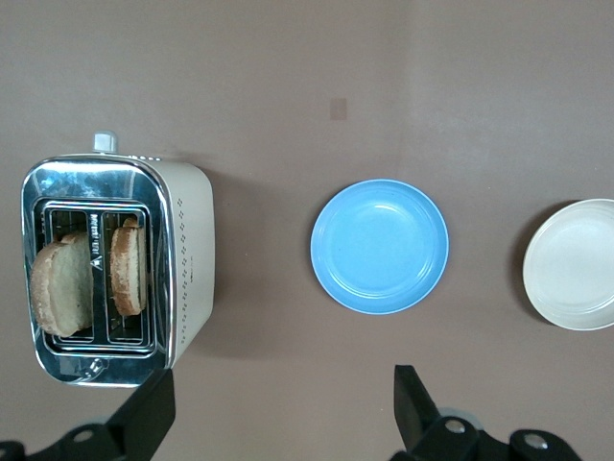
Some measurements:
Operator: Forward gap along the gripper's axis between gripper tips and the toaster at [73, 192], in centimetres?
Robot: For the fingertips to be even with the toaster, the arm must advance 20.6 cm.
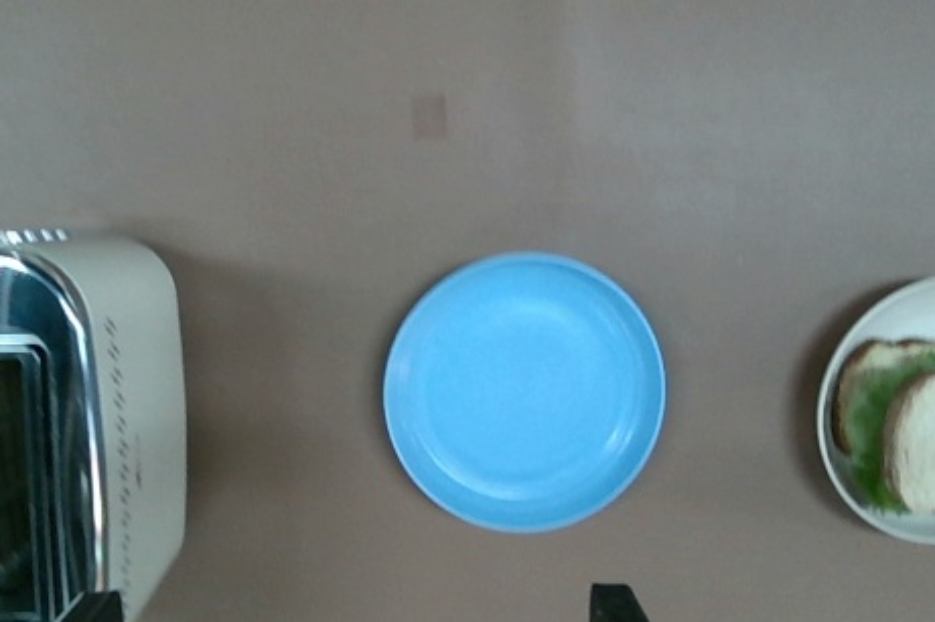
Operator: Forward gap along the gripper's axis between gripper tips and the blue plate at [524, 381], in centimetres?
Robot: For the fingertips to be even with the blue plate, the arm must advance 40.0 cm.
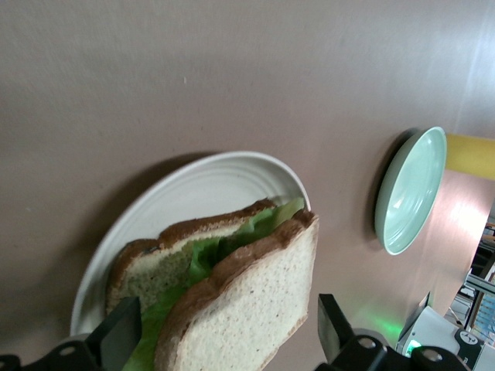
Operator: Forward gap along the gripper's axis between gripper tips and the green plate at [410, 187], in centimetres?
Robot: For the fingertips to be even with the green plate, the arm must advance 31.9 cm.
